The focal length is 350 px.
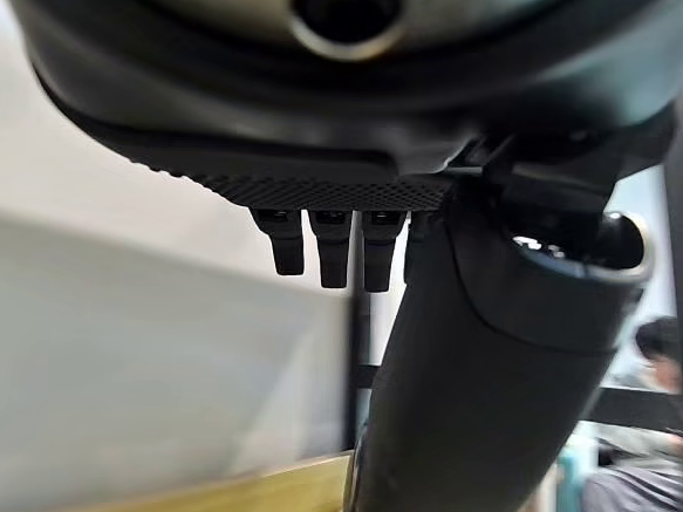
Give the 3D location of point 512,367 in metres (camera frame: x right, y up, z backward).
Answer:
(0.026, -0.017, -0.051)

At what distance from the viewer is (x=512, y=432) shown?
5.6cm

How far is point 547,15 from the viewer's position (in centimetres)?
4.2

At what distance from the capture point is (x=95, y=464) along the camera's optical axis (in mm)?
174

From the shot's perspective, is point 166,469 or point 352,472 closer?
point 352,472

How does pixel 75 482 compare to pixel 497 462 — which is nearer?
pixel 497 462

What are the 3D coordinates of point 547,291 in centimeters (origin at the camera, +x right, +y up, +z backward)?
(2.8, -0.5, -4.7)

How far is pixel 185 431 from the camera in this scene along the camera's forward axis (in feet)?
0.673

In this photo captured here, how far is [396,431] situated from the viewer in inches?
2.69

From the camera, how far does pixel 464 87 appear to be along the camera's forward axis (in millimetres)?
46

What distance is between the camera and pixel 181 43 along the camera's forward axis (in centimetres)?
4.8

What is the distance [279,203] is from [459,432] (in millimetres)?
62

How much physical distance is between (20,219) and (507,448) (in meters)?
0.210

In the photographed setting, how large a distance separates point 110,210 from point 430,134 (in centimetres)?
19.4

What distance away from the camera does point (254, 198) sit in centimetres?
8.3

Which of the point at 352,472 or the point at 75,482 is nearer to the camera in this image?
the point at 352,472

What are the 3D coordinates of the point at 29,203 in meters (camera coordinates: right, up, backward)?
(-0.141, 0.024, -0.172)

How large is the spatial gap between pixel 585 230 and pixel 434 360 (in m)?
0.031

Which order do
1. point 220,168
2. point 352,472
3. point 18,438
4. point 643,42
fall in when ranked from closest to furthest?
point 643,42 → point 220,168 → point 352,472 → point 18,438

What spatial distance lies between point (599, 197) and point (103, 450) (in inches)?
8.81

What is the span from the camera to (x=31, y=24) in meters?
0.046

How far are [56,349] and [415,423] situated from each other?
0.180 m

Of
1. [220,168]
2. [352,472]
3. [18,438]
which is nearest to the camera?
[220,168]
